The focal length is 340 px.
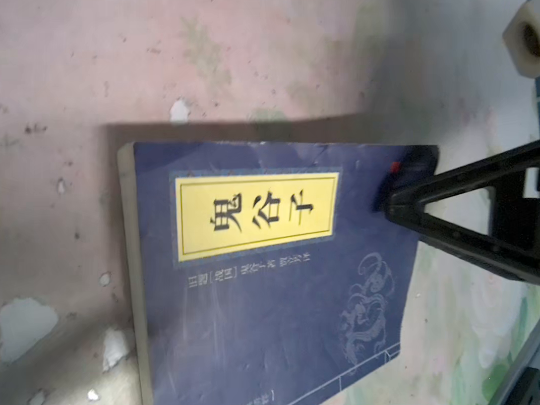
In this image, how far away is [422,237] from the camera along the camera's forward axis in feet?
0.725

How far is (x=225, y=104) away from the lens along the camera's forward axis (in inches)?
6.53

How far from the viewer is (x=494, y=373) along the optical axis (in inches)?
15.69

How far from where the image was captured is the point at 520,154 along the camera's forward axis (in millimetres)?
177

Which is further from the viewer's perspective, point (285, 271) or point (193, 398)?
point (285, 271)

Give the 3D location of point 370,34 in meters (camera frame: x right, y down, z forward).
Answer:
(0.062, -0.104, 0.263)

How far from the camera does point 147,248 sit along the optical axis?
0.106 meters

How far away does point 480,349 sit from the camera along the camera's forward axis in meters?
0.377

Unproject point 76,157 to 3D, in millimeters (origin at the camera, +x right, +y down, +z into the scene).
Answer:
(-70, -16, 112)

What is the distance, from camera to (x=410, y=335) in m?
0.282

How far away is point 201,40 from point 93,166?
7.7cm

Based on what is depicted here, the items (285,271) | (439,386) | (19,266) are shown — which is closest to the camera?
(19,266)

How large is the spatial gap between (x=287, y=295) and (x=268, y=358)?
0.088 feet

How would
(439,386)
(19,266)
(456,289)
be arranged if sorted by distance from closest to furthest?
(19,266)
(439,386)
(456,289)

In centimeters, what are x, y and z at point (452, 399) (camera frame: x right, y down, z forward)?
(15.0, 15.9, 32.8)

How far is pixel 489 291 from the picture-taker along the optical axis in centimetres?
39.9

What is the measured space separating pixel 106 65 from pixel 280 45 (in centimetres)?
10.2

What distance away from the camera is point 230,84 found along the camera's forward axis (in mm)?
169

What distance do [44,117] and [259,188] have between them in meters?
0.083

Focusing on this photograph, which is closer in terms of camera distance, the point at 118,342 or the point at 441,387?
the point at 118,342

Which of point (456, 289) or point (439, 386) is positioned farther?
point (456, 289)

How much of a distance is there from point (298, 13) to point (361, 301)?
15.2 centimetres

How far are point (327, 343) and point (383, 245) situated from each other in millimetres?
62
